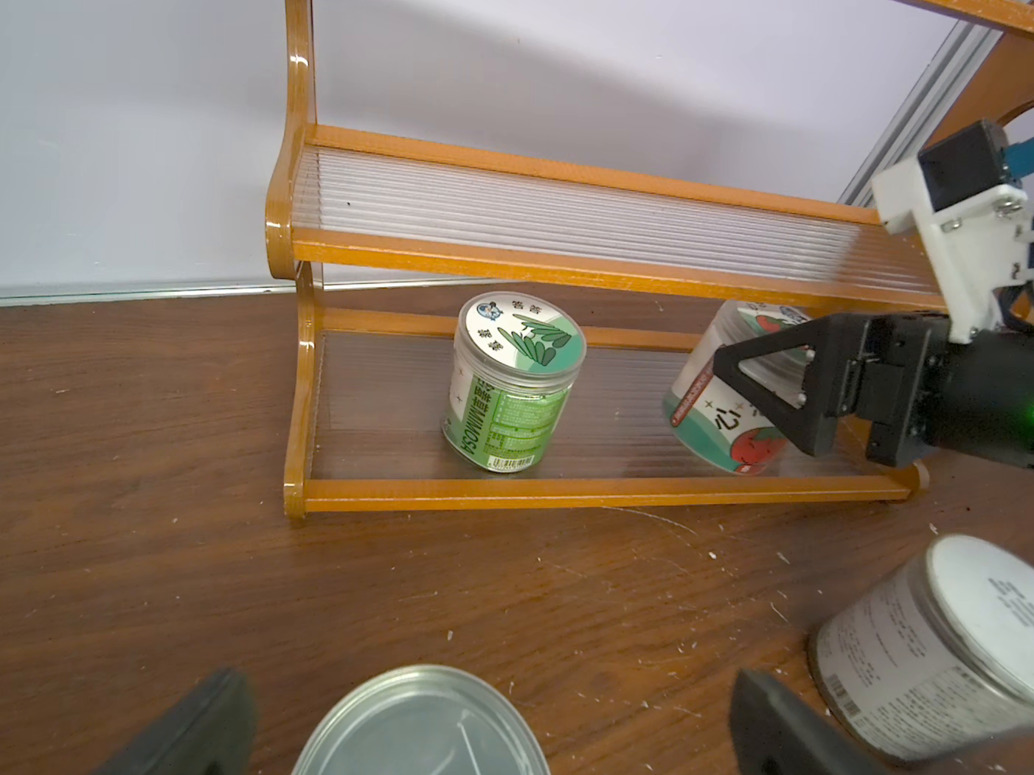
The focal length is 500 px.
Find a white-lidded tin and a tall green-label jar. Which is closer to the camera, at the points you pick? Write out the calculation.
White-lidded tin: at (967, 652), depth ≈ 23.1 cm
Tall green-label jar: at (520, 346), depth ≈ 30.5 cm
Depths: 23.1 < 30.5
Closer: white-lidded tin
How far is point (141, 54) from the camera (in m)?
0.353
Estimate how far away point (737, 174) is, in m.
0.600
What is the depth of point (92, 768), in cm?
21.8
